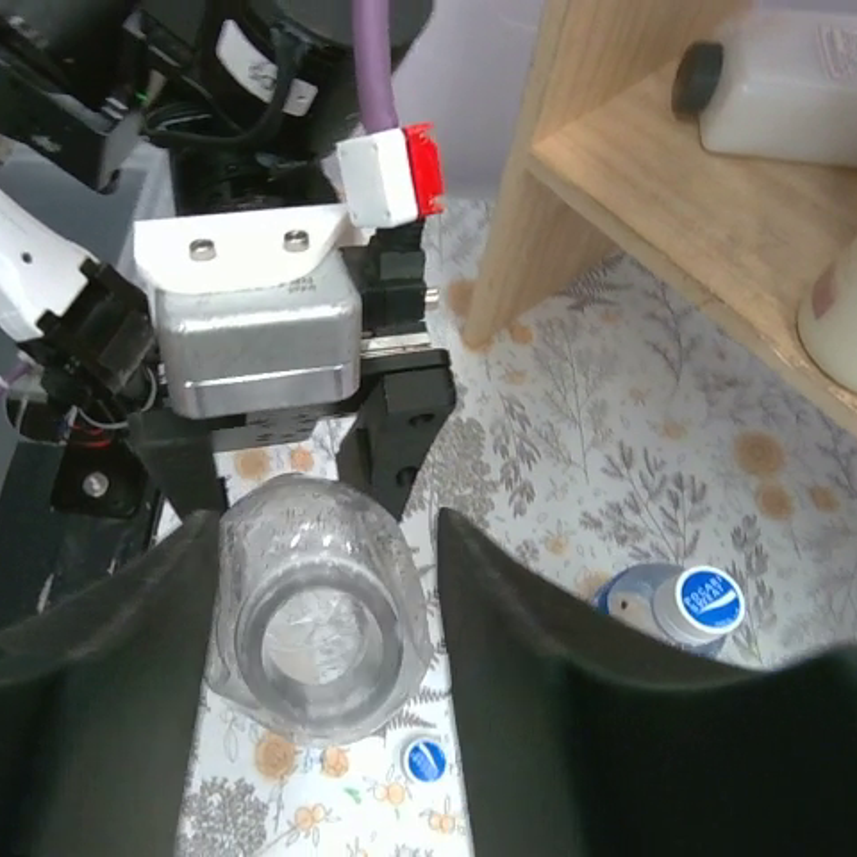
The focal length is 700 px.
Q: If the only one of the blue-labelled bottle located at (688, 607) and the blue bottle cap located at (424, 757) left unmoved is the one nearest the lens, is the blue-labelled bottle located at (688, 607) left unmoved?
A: yes
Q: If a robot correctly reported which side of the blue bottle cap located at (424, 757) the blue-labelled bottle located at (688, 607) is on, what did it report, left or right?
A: right
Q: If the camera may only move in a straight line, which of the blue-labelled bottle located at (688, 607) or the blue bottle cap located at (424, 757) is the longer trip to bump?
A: the blue bottle cap
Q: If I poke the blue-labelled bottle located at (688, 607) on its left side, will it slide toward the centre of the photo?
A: no
